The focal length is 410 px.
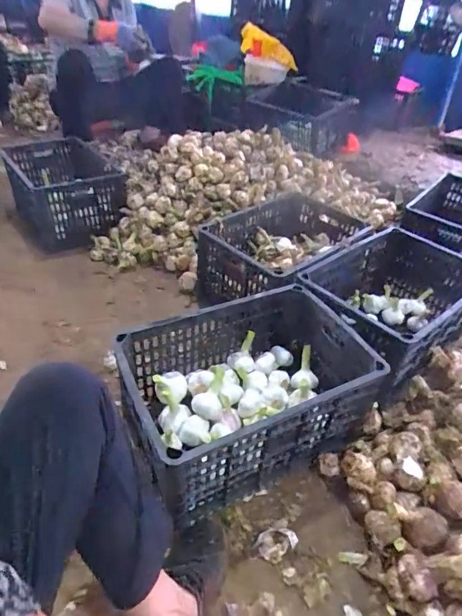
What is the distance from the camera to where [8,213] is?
145.7cm

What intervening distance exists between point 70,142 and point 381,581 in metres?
1.634

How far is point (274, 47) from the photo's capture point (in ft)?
7.845

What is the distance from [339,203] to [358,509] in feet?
3.587

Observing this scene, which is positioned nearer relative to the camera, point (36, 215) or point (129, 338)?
point (129, 338)

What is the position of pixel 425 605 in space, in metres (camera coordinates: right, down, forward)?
(0.294, 0.451, 0.625)

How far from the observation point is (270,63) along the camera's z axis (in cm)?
237.8

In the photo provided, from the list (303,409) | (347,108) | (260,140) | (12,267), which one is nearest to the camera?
(303,409)

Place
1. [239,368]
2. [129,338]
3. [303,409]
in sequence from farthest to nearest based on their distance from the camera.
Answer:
[239,368] → [129,338] → [303,409]

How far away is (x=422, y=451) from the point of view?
80.5 cm

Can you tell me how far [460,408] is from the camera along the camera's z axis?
86.8cm

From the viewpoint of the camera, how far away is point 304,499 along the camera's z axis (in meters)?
0.797

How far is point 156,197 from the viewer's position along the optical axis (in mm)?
1328

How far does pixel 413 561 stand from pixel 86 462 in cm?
51.7

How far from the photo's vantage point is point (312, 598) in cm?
66.2

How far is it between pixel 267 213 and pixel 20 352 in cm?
83.0

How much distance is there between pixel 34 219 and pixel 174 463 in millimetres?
1110

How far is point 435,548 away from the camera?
670 millimetres

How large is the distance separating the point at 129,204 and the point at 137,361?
0.697 meters

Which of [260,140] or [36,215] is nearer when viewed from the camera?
[36,215]

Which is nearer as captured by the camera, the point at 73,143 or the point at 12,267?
the point at 12,267

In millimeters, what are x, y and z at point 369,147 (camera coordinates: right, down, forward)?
(857, -993, 2549)

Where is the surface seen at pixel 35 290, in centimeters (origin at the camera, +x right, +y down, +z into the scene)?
(-54.9, -4.8, 116.2)
